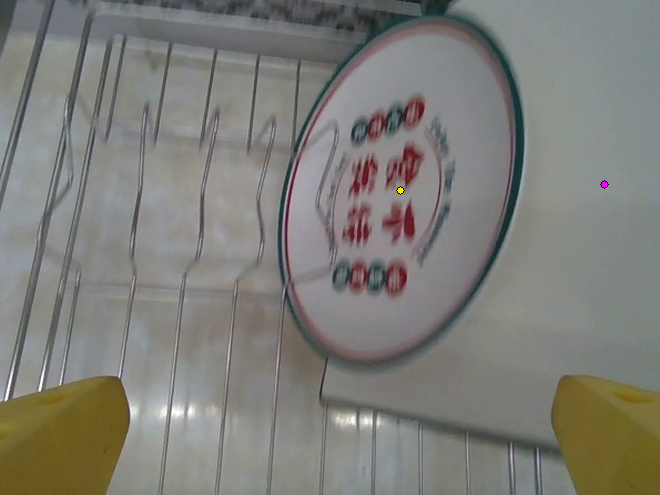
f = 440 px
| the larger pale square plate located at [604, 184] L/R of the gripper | right |
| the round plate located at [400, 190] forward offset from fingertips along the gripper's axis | 5.5 inches |
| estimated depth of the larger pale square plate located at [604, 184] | 5.9 inches |
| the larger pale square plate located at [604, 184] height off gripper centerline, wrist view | up 0.9 inches |
